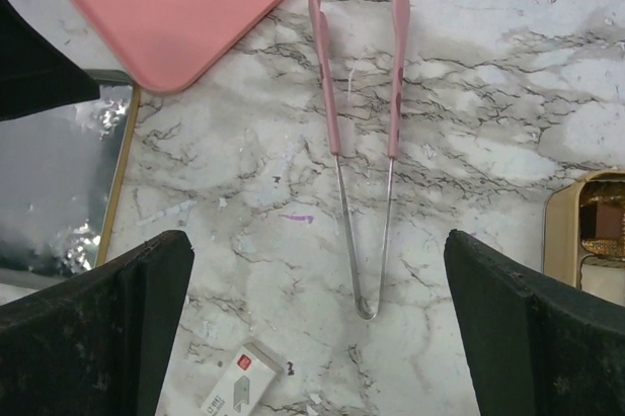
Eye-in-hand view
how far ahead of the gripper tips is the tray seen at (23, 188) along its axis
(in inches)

6.1 in

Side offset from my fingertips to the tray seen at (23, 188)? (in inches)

left 10.2 in

